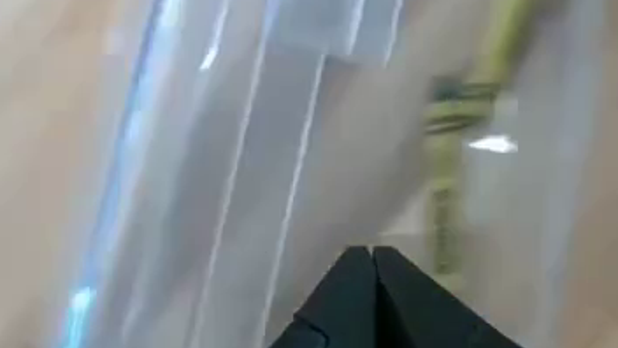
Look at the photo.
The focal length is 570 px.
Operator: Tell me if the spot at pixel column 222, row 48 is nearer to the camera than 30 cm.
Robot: Yep.
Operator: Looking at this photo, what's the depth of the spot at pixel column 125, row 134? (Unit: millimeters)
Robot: I'd estimate 223 mm.
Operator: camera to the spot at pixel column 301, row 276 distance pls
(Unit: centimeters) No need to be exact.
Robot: Roughly 20 cm.
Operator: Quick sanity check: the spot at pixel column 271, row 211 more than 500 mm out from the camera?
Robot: Nope.
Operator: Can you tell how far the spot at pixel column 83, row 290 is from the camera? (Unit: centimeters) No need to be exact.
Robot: It's about 21 cm away.
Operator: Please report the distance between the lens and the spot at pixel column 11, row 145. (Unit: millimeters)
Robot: Depth: 229 mm.
